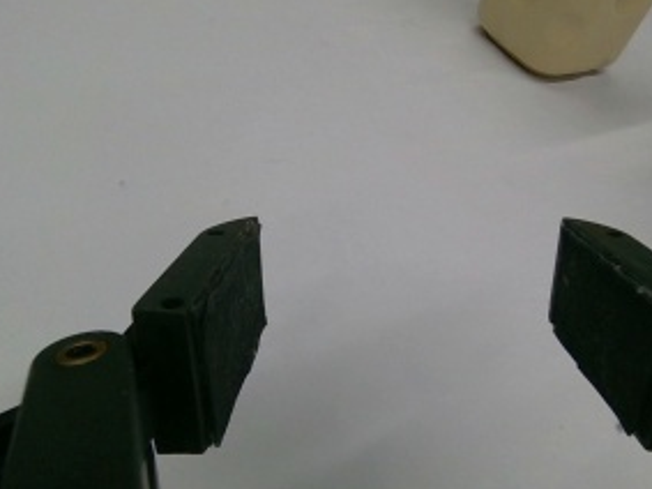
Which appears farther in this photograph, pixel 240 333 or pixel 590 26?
pixel 590 26

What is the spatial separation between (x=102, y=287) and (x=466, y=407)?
0.404 feet

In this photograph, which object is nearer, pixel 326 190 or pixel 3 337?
pixel 3 337

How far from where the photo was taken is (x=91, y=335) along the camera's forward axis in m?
0.076

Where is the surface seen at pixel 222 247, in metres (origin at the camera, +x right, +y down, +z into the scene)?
(-0.018, 0.001, 0.091)

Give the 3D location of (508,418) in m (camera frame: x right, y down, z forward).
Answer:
(0.059, 0.056, 0.155)

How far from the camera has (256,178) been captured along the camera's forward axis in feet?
0.696

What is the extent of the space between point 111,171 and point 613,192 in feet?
0.769

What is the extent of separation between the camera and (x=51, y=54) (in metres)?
0.248

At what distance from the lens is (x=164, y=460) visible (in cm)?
13.5

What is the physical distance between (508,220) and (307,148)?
0.315 ft

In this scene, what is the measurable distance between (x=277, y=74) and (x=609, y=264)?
21.9 centimetres

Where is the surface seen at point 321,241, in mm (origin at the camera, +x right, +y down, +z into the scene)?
(-1, -1, 194)

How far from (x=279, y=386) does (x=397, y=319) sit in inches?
1.87

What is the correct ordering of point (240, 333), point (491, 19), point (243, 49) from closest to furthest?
1. point (240, 333)
2. point (243, 49)
3. point (491, 19)

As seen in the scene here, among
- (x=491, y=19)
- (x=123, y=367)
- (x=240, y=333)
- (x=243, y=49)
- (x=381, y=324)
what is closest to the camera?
(x=123, y=367)

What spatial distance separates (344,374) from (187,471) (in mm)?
52

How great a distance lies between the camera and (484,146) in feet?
0.828

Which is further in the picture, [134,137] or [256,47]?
[256,47]

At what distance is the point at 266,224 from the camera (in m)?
0.196

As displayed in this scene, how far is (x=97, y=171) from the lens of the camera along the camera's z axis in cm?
20.2

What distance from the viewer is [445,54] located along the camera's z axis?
0.313m

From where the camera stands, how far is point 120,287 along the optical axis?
6.66 inches
